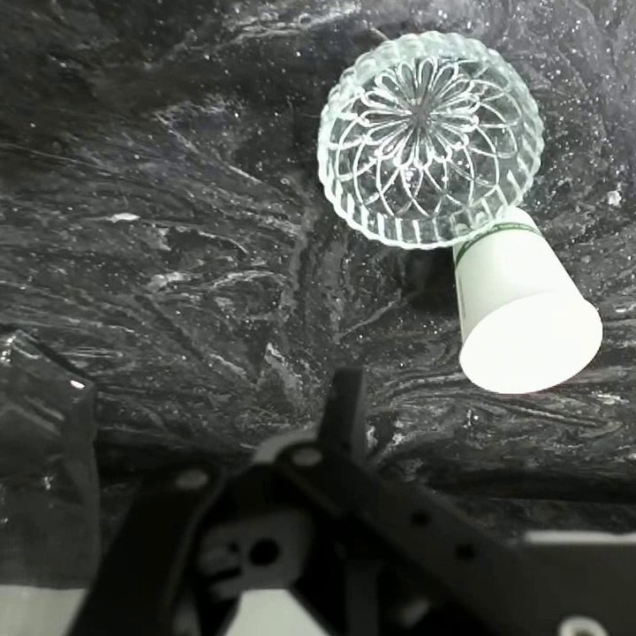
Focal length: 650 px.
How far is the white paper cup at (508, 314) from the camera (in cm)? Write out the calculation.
True size ≈ 7.9 cm
Opposite edges: (462, 348), (566, 274)
Size in the image = √((566 - 462)² + (348 - 274)²) = 128 px
Depth = focal length · true size / size in the image = 650 · 7.9 / 128 = 40.1 cm
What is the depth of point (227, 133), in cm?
39.0
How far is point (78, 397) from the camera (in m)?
0.522
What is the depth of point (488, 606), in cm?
7.2
